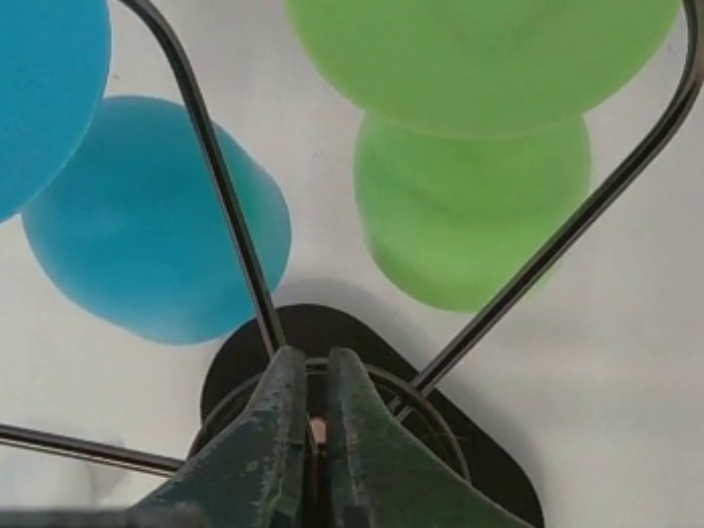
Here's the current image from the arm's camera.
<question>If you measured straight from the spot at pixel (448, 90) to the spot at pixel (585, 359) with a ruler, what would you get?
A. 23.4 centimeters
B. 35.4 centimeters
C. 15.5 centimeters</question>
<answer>B</answer>
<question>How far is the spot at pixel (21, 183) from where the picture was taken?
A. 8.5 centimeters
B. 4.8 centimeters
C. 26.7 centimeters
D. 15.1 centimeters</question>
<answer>D</answer>
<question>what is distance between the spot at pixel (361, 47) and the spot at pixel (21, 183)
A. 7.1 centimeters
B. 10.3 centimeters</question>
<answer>A</answer>
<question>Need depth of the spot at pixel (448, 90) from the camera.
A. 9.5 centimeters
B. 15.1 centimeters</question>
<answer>B</answer>
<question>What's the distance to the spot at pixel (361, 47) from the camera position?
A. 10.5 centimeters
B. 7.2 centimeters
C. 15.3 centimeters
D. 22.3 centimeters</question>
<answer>C</answer>
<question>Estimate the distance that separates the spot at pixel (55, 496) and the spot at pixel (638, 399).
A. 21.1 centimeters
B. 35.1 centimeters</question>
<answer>B</answer>
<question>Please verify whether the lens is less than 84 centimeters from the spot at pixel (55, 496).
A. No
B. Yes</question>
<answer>B</answer>
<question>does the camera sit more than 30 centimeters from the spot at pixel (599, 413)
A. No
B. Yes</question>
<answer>B</answer>
